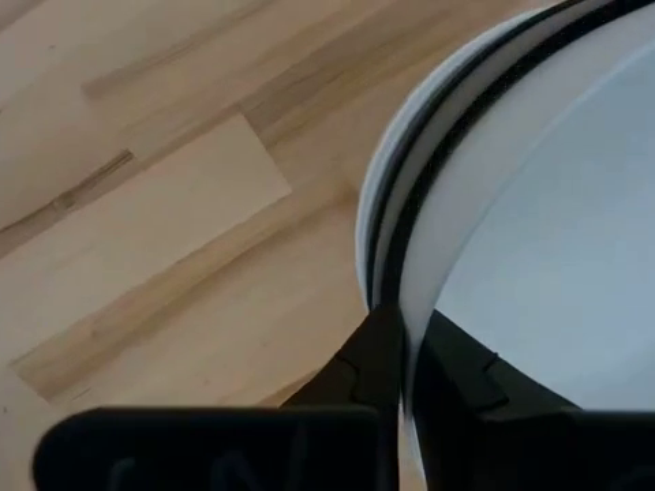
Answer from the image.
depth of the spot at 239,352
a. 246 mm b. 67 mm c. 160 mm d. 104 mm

a

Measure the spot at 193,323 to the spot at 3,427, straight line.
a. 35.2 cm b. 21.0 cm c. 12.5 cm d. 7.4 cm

c

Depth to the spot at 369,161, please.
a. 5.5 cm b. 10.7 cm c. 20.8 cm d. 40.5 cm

c

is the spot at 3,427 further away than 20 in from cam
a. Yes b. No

b

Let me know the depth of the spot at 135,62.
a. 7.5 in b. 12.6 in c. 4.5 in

a

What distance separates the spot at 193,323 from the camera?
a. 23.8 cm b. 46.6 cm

a

